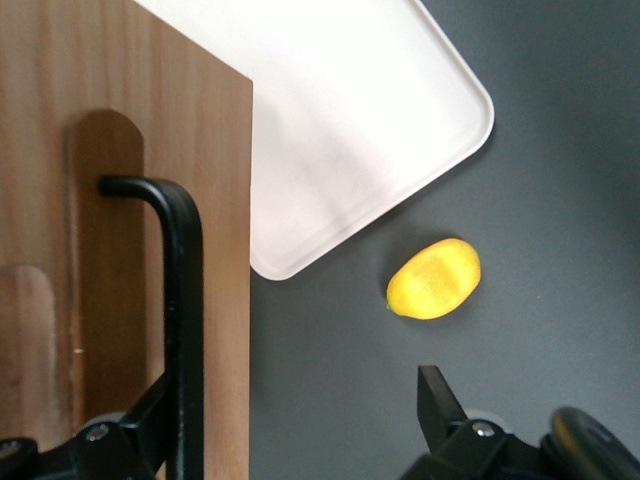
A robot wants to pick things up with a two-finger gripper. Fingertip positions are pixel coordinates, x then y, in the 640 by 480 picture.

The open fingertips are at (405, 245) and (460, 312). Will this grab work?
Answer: Yes

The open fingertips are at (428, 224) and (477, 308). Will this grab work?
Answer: Yes

